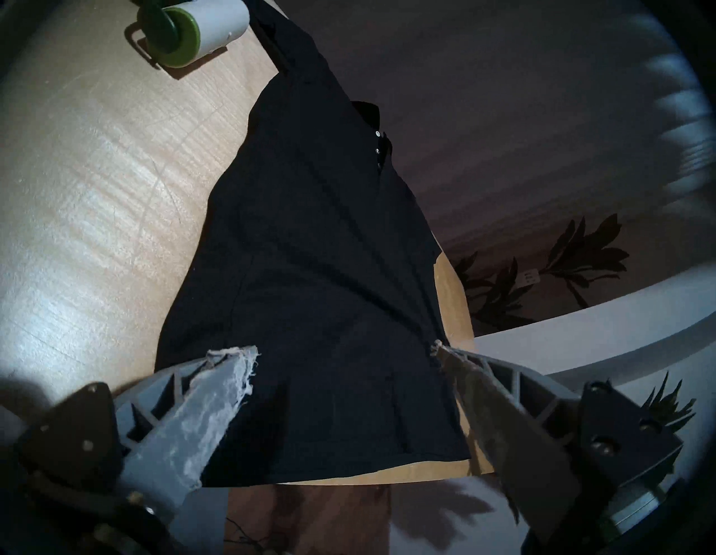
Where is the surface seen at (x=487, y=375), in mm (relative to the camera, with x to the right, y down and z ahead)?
(42, 31, 81)

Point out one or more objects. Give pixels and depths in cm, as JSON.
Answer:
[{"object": "roller", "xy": [193, 32], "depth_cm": 13.9}]

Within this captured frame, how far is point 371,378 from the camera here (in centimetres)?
25.9

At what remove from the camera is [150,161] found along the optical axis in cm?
13.9

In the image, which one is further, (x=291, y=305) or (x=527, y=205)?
(x=527, y=205)

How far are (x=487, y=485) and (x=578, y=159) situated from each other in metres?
1.656

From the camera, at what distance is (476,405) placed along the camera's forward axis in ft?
0.276

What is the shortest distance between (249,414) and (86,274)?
0.109 m

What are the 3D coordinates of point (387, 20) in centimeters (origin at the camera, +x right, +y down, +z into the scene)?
(11.7, -88.9, 80.8)

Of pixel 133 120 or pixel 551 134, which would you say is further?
pixel 551 134

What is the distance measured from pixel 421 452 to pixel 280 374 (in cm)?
21.9

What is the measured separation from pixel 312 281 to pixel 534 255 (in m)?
1.844

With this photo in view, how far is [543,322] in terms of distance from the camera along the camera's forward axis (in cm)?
97.5

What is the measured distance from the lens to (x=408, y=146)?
118.9cm

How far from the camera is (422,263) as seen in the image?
0.521m

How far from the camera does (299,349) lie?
19.4cm

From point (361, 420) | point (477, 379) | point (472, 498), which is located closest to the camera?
point (477, 379)

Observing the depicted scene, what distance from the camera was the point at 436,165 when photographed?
1.237 metres
